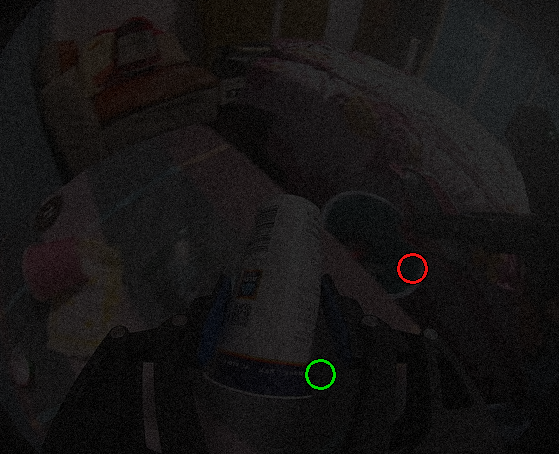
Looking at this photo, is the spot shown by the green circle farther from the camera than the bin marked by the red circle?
No.
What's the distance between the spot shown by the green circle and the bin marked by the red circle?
About 30.3 cm.
